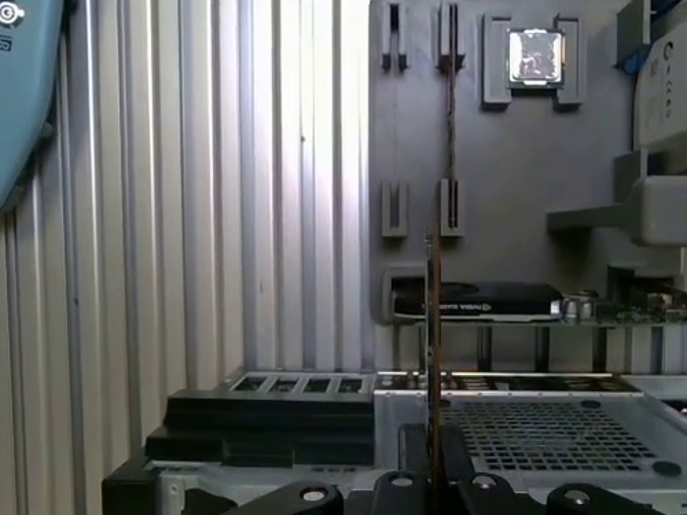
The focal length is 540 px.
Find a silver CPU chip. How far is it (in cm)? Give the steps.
Position in the image: (533, 48)
Edges: (535, 29), (535, 88)
Span in pixels = 88 - 29 = 59 px
Physical span ≈ 3.6 cm
Distance = focal length × physical span / span in pixels = 540 × 3.6 / 59 = 32.9 cm
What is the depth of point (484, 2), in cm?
34.3
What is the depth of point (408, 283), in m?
0.31
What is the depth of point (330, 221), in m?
0.36
